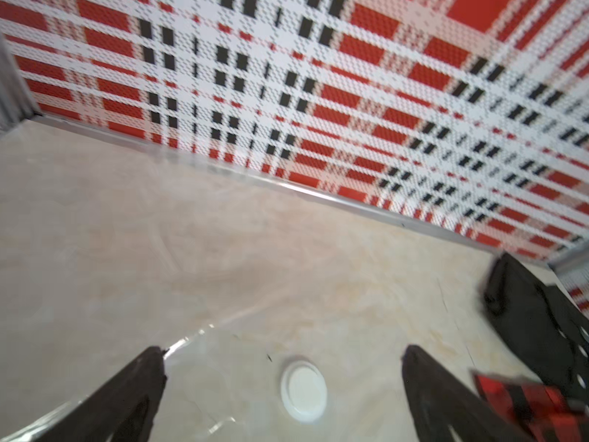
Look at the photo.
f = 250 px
### Work out how far the valve located at (x=304, y=391) is from the camera's viewpoint. I need it in centimetres.
28.8

### What depth would a depth sensor at the camera report for the surface at (x=421, y=403), in centimetres?
8.6

### Need depth of the surface at (x=163, y=425) from the camera. I need it in centimetres.
23.1

### Is the surface at (x=559, y=341) nearer to the camera than the surface at (x=114, y=24), or the other way round?
surface at (x=114, y=24)

### How far is the surface at (x=307, y=38) from where the picture was taken, in centimetres?
35.5

### Estimate depth: the surface at (x=369, y=221). I need it in centimetres.
50.7

